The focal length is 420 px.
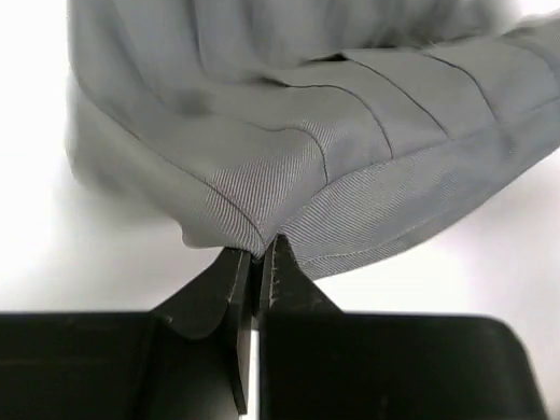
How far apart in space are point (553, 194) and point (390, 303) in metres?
0.304

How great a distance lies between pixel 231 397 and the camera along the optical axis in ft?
0.263

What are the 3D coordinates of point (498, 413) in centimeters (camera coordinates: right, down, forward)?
(1.5, 1.4, 3.0)

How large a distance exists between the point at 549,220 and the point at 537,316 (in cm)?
12.7

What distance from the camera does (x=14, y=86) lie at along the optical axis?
297mm

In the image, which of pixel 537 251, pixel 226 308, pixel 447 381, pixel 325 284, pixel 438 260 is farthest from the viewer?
pixel 537 251

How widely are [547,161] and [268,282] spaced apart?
0.589 meters

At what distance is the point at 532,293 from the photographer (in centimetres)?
54.8

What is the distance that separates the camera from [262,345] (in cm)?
4.4

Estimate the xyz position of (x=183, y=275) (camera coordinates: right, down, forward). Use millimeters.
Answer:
(-79, 53, 349)

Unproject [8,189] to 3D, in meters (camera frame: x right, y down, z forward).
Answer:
(-0.194, -0.015, 0.298)

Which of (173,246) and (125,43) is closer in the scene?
(125,43)

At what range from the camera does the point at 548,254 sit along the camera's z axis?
561 millimetres

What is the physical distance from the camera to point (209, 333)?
0.204 feet

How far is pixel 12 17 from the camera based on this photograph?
0.294 metres

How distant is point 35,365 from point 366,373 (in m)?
0.025

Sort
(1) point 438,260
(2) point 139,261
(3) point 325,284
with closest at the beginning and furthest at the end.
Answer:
(2) point 139,261, (3) point 325,284, (1) point 438,260

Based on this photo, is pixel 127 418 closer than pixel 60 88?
Yes

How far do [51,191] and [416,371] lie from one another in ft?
1.088

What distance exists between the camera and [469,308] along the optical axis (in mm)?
499

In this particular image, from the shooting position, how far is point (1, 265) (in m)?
0.298

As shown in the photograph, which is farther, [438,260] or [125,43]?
[438,260]

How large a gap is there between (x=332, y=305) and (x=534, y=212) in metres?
0.564
